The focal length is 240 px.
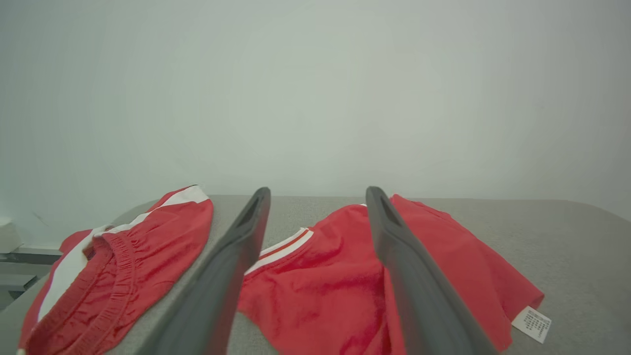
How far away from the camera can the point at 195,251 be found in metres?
0.315

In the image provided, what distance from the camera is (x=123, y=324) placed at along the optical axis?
0.730ft

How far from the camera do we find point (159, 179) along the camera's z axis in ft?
2.140

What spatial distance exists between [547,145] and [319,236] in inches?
30.43

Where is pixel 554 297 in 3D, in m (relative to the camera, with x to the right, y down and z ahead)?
(0.284, 0.130, 0.274)

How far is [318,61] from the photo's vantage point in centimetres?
56.8

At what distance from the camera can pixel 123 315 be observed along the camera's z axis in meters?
0.227

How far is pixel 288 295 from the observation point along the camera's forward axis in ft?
0.763

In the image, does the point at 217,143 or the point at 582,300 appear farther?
the point at 217,143

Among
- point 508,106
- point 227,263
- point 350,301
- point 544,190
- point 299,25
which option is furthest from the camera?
point 544,190

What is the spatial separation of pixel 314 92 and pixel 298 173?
21.3 cm

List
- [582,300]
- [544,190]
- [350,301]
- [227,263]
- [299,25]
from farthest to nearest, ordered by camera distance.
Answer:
[544,190] > [299,25] > [582,300] > [350,301] > [227,263]

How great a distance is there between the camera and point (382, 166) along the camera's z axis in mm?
668

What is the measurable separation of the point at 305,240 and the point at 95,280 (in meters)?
0.229

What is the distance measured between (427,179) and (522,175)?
290mm

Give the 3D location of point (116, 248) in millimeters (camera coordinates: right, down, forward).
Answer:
(-243, 72, 280)

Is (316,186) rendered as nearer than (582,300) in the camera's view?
No

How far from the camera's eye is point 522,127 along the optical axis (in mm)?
645

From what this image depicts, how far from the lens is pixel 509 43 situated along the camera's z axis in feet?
1.867

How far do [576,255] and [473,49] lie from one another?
1.636ft

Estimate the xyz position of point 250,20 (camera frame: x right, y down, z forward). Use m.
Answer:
(-0.154, -0.383, 0.532)

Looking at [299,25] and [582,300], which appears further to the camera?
[299,25]

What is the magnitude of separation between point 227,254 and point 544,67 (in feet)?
2.863
